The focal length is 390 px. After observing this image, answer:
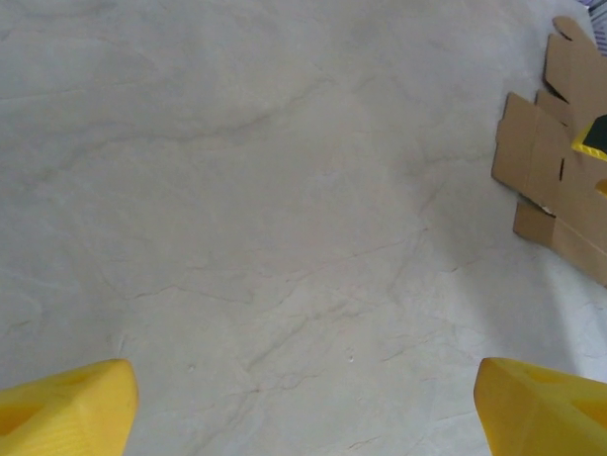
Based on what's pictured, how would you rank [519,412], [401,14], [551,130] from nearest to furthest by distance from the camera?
[519,412] → [401,14] → [551,130]

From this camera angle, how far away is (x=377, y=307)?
1.186 feet

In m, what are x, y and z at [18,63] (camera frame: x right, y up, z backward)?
(-0.202, 0.116, -0.273)

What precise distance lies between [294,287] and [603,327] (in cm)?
45.7

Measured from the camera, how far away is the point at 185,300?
0.288 meters

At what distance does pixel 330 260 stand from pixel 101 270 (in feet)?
0.606

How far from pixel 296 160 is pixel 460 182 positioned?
211mm

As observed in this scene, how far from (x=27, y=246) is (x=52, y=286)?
0.101ft

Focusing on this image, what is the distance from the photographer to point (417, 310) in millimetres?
382

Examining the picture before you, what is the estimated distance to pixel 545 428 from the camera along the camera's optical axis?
70 millimetres

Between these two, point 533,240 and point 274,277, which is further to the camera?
point 533,240

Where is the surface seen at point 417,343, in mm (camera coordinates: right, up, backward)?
(110, -112, -373)

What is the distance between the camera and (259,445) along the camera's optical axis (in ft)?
0.944

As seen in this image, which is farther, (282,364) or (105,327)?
(282,364)

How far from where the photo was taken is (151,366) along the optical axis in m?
0.268

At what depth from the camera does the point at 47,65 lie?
28.1cm

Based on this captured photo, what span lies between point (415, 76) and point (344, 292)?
276mm

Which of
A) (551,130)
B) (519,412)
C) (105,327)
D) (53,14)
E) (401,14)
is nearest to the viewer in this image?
(519,412)

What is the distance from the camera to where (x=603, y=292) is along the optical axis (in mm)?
533

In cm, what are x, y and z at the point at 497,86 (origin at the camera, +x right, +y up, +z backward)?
(26.5, 19.3, -52.8)

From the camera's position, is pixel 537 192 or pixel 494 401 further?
pixel 537 192

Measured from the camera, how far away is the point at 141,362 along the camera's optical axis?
0.871 feet

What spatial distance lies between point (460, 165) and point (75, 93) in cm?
39.4
